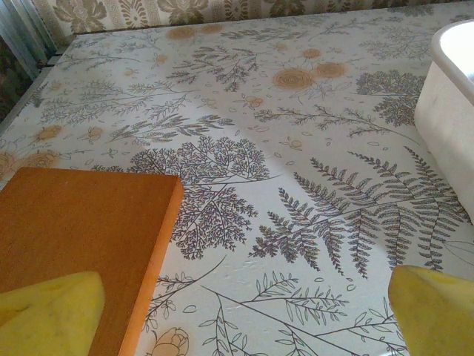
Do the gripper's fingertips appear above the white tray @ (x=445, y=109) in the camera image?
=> No
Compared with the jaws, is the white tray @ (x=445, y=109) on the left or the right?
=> Right
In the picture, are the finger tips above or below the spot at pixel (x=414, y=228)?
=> Below
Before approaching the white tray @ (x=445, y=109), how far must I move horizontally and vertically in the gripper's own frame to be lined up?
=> 12.6 cm right, then 3.3 cm up
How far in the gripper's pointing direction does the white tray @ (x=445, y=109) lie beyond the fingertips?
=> About 11.0 cm
